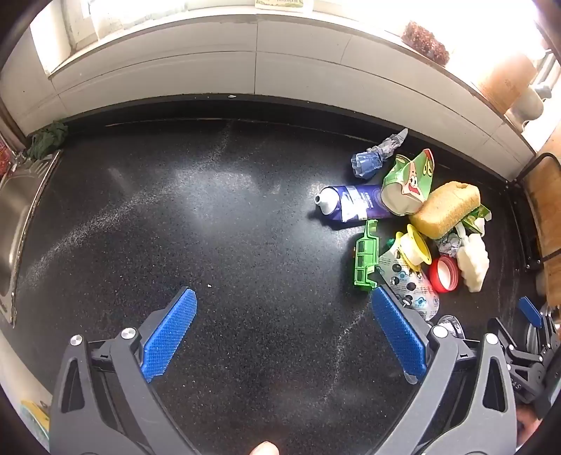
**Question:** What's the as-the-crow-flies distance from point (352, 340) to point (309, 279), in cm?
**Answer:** approx 8.4 cm

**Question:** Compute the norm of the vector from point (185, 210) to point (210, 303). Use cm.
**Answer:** Approximately 11.4 cm.

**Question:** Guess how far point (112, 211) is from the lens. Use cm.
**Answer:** The camera is 22.6 cm from point (112, 211).

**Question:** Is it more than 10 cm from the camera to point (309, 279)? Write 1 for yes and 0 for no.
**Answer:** 1

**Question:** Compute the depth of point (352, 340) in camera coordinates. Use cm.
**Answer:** It's roughly 20.0 cm from the lens.

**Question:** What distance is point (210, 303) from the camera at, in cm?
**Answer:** 20.2 cm from the camera.

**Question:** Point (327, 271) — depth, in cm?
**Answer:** Somewhere near 22.8 cm.

